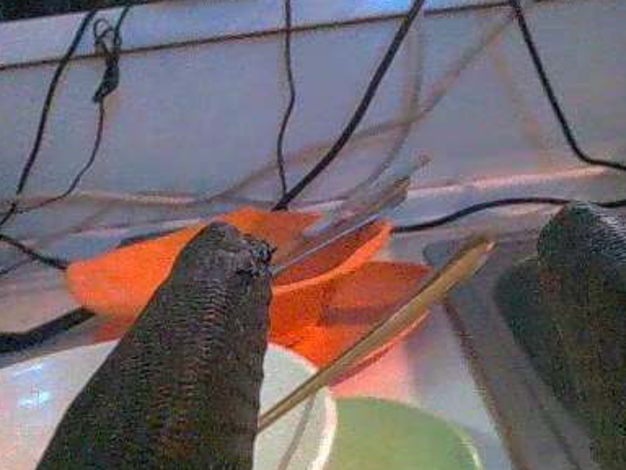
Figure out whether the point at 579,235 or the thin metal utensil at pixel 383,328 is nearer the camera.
the point at 579,235

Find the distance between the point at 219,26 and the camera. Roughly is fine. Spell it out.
fifty-seven centimetres

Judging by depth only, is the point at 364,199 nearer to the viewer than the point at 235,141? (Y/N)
Y

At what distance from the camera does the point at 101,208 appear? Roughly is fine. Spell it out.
sixty-three centimetres

